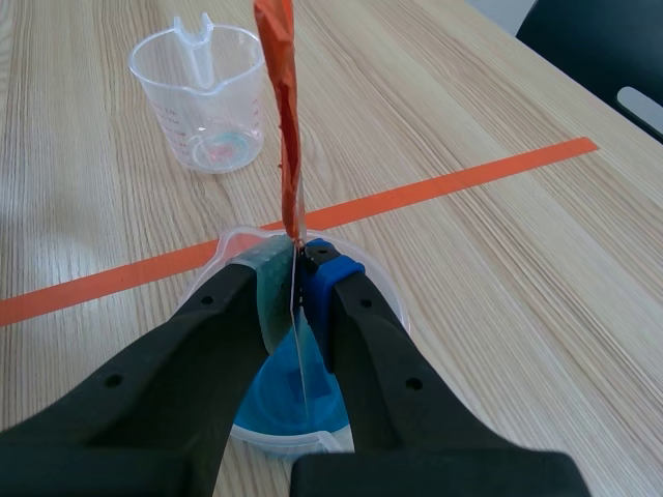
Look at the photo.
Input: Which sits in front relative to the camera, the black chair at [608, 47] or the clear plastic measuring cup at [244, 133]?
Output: clear plastic measuring cup
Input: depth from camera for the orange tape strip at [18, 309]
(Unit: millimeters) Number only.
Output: 257
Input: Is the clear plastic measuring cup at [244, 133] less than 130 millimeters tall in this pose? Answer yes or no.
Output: yes
